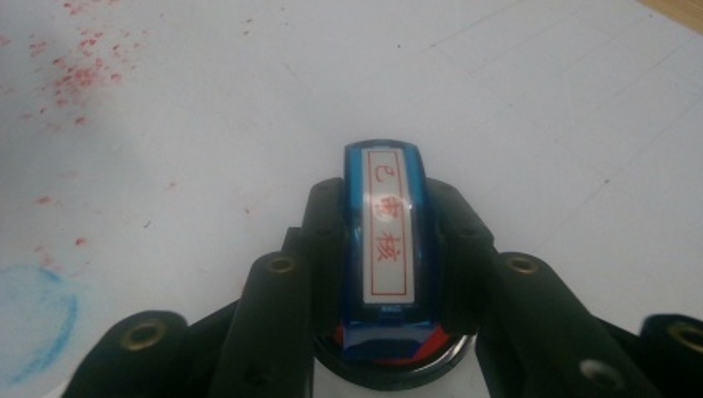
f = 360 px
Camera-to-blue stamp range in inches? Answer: around 3.5 in
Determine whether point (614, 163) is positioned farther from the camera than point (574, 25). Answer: no
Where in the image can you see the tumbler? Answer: can't see any tumbler
